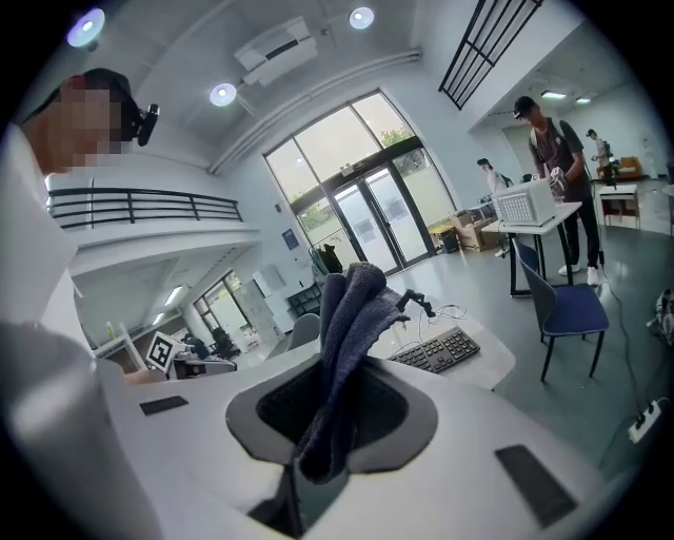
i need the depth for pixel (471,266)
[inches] I'd say 86.1 in.
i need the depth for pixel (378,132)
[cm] It's about 303.3 cm away.
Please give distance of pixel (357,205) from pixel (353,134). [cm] Roughly 183.3 cm.
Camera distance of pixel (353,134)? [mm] 3121 mm from the camera.
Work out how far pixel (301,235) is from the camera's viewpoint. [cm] Roughly 356.2 cm.
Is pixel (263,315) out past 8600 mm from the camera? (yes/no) no
